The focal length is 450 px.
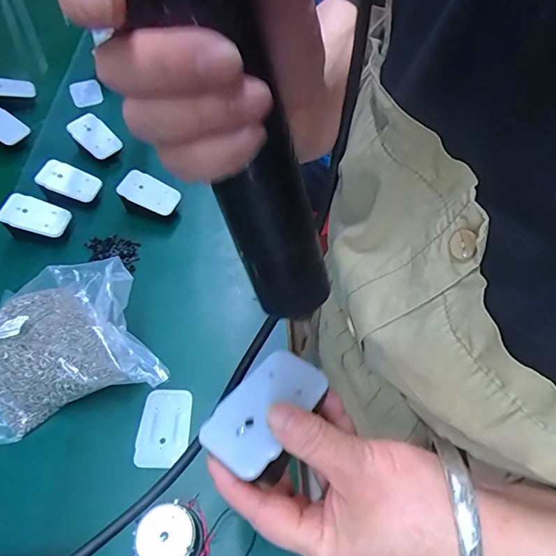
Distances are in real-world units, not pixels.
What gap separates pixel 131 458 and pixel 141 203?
0.976ft

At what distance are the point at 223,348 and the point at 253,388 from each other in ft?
0.709

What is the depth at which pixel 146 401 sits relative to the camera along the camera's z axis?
42.3cm

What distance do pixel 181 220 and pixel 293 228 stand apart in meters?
0.396

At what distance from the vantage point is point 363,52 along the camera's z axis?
0.227m

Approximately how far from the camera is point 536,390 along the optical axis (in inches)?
6.19

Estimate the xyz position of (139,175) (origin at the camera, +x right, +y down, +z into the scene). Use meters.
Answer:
(-0.171, -0.126, 0.549)

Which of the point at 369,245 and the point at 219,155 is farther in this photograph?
the point at 369,245

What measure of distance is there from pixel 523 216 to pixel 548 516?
0.420 feet

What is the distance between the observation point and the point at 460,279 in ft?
0.639

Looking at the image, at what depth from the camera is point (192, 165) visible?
0.492 feet

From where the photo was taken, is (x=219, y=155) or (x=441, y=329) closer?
(x=219, y=155)

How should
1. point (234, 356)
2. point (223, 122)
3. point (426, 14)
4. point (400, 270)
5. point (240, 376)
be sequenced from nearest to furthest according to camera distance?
point (223, 122) < point (426, 14) < point (400, 270) < point (240, 376) < point (234, 356)

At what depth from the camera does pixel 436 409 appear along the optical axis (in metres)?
0.211

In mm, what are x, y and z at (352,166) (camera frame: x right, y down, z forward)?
(39, -58, 233)

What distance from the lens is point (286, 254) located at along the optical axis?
19.3 cm

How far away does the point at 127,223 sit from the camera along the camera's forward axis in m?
0.559

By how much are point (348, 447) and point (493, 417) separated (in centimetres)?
6.6

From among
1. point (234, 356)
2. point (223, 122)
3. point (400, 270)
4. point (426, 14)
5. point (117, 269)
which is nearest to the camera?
point (223, 122)

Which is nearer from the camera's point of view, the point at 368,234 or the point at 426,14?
the point at 426,14

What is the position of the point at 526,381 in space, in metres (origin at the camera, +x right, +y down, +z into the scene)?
(0.089, 0.037, 0.159)

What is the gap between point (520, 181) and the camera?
17.3 cm

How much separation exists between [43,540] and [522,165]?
16.54 inches
